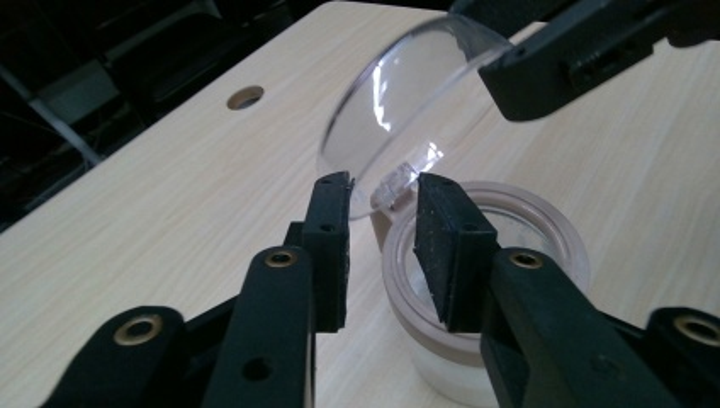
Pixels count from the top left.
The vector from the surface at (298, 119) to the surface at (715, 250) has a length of 354 mm.
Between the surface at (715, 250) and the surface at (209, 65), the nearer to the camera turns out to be the surface at (715, 250).
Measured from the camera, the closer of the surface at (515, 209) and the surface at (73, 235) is the surface at (515, 209).
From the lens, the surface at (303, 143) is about 371 mm away.
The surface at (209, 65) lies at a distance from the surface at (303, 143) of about 869 mm.
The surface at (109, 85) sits 1415 mm from the camera.
